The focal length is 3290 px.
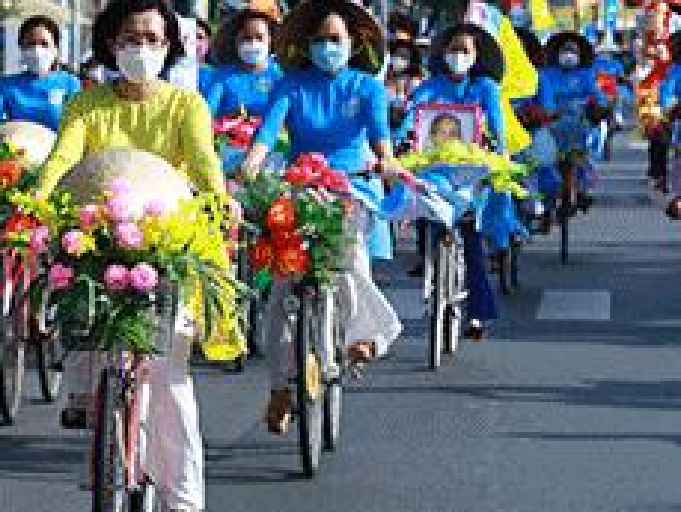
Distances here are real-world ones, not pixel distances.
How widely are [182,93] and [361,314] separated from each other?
2800 mm

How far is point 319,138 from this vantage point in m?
14.0

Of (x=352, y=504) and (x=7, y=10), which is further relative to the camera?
(x=7, y=10)

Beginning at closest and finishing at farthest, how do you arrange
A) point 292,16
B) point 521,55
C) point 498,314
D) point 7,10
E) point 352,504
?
point 352,504 < point 292,16 < point 498,314 < point 521,55 < point 7,10

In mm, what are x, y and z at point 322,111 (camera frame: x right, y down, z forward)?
(-75, -611, 13949)

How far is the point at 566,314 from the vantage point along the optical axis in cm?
2133

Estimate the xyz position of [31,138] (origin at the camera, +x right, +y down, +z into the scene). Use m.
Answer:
(-1.50, -0.57, 15.96)

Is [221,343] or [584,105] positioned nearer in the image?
[221,343]

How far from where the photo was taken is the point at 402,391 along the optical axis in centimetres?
1603

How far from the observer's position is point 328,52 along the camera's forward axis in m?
13.9

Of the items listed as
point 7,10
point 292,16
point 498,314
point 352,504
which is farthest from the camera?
point 7,10

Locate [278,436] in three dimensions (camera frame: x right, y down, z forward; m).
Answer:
(-0.26, 0.76, 13.94)

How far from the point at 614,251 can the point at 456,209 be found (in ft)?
36.7

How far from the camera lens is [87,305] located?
9.62 metres

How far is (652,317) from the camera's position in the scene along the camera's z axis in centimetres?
2112

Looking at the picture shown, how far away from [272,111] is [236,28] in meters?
2.98

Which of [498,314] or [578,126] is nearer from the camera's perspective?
[498,314]

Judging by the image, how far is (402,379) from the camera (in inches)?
656

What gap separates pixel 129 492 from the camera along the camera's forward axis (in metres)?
10.1

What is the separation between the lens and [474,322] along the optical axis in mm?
18578

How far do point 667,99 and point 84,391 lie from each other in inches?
698

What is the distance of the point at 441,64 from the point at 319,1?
5615 mm

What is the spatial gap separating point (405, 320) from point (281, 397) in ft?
26.4
